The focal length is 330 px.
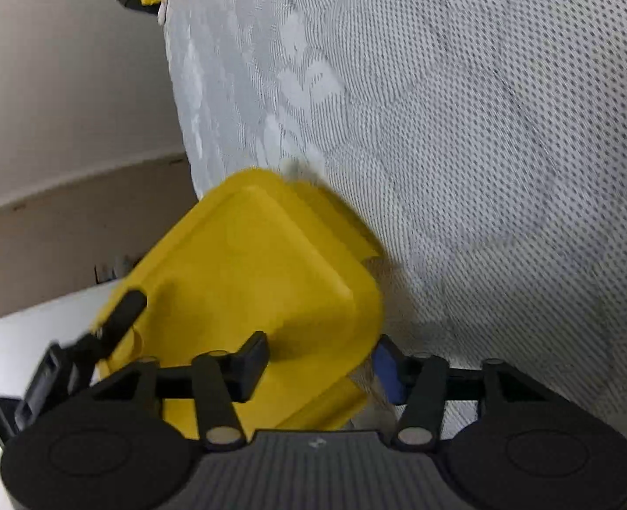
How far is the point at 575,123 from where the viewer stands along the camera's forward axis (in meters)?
0.07

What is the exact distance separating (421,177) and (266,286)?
0.10 m

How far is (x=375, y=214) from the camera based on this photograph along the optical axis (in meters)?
0.15

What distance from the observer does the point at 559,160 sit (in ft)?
0.24

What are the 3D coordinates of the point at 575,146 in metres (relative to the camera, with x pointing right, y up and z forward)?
(0.076, 0.033, 0.068)

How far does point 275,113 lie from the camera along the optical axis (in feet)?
0.71

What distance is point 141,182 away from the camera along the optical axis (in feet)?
6.26

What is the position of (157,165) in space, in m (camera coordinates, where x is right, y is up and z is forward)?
(-1.065, 0.613, 1.996)

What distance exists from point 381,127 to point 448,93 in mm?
39

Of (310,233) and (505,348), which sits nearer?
(505,348)

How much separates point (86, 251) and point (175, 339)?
1895 mm

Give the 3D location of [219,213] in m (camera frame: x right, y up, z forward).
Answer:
(-0.057, 0.025, 0.192)

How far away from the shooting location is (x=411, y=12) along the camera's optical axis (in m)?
0.10

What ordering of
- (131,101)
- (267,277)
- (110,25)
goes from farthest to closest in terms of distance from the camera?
(131,101), (110,25), (267,277)

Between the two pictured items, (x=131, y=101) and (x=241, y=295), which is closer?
(x=241, y=295)

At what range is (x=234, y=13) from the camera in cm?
23.7

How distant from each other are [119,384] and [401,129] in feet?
0.45

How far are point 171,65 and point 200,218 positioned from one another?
551 millimetres

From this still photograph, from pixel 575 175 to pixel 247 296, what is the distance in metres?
0.17

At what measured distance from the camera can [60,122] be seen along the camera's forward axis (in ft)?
4.11

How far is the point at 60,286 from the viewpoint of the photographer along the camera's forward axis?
1.49 meters

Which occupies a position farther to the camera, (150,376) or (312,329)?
(312,329)

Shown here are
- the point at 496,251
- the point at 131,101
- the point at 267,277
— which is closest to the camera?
the point at 496,251
